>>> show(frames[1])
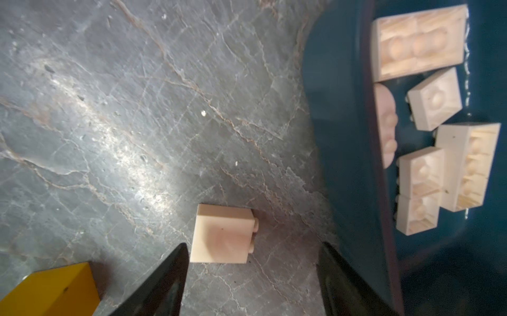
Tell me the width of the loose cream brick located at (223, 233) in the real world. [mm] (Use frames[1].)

roughly 39 mm

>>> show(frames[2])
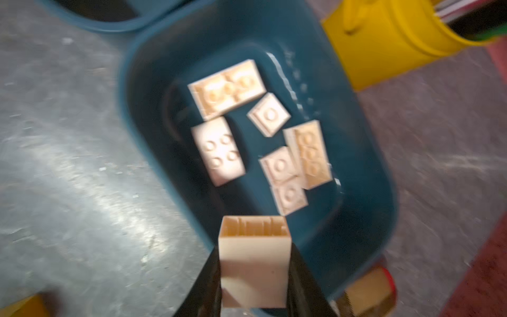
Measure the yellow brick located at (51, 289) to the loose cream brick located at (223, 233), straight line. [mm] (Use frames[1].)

roughly 97 mm

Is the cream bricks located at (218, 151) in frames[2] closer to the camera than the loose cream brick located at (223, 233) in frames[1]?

no

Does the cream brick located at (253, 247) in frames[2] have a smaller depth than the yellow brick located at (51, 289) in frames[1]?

yes

